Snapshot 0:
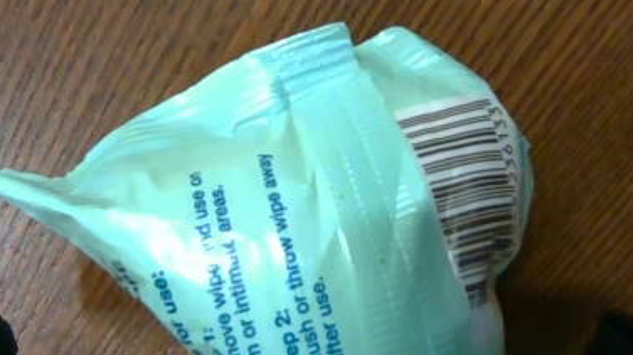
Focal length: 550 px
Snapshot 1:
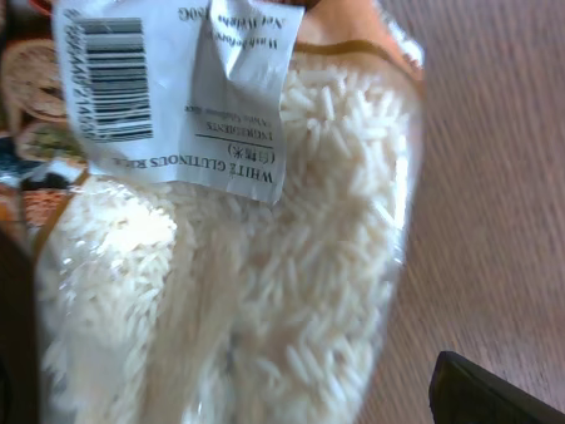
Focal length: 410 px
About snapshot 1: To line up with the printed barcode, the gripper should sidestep left.
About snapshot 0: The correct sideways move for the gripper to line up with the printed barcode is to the right.
